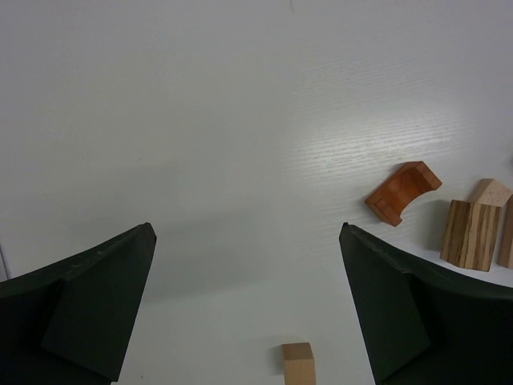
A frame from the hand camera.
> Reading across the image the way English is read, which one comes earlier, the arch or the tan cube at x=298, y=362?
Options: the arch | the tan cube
the tan cube
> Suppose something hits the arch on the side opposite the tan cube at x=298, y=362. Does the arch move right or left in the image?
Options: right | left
left
